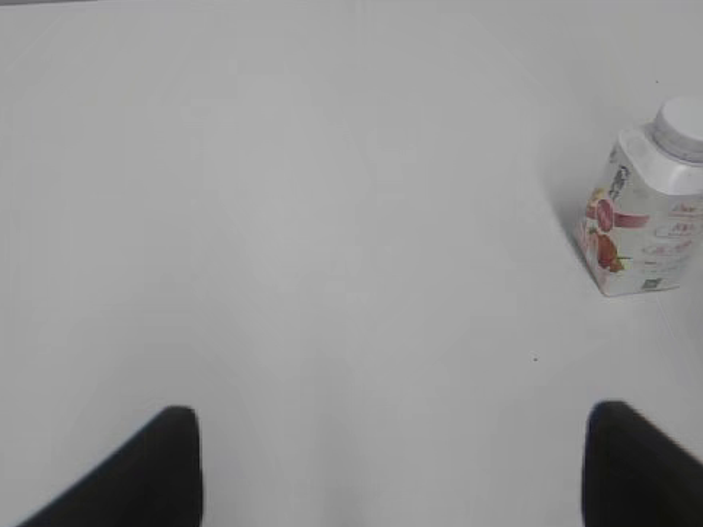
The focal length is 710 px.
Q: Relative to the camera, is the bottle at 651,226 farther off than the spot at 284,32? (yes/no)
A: no
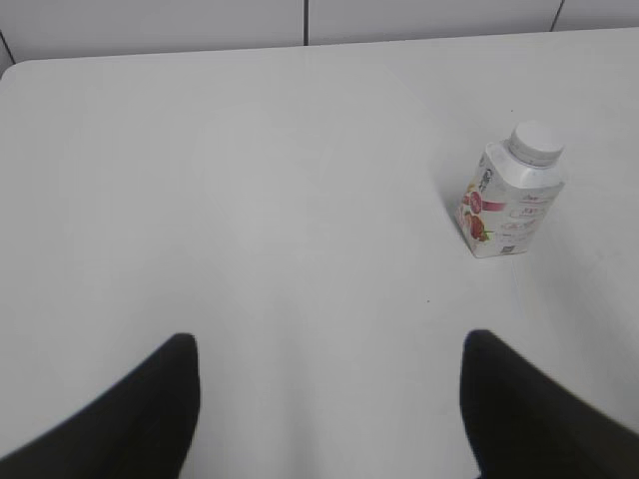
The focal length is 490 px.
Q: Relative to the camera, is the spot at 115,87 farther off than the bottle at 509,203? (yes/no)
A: yes
